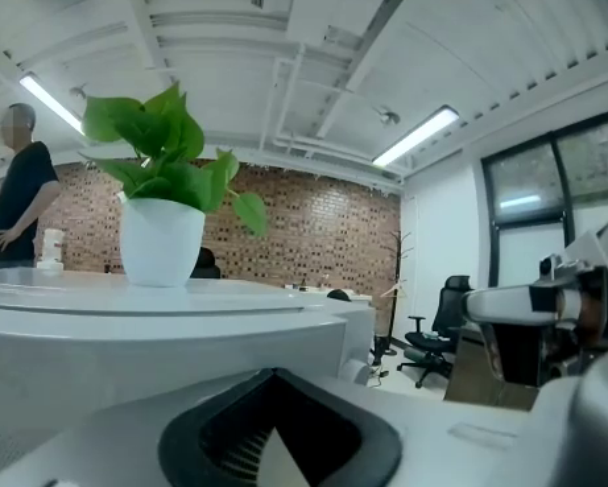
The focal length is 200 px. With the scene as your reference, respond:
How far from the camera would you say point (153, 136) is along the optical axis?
14.9cm

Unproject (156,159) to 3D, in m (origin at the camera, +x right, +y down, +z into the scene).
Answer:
(-0.141, -0.089, 0.162)

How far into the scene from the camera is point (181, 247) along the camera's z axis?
174 millimetres

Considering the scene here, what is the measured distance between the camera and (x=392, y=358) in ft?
7.28

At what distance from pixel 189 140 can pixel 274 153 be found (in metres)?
2.85

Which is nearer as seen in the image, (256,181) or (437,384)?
(437,384)

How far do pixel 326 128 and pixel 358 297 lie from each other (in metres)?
2.13

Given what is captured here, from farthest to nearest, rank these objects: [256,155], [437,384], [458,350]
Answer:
[256,155]
[437,384]
[458,350]

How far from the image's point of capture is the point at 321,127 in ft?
7.77

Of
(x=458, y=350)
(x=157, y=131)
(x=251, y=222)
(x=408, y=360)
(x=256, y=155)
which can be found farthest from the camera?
(x=256, y=155)

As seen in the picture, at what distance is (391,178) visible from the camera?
10.827 feet

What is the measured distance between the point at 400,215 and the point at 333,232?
127.4 centimetres

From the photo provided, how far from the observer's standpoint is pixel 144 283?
0.15m

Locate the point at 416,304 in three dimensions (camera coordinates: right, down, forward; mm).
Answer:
(1623, 816, 2603)

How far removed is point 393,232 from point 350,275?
3.562 feet

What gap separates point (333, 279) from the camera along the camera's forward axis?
9.472ft

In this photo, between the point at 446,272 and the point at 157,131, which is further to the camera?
the point at 446,272

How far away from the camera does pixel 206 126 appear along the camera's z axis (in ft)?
8.28

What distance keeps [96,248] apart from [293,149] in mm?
3169

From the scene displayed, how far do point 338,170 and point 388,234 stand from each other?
129.4 cm

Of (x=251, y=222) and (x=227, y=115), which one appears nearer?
(x=251, y=222)

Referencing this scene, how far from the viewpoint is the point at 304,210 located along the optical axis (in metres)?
2.88

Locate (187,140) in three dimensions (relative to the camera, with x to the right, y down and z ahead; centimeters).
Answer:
(-10.9, -10.5, 17.0)
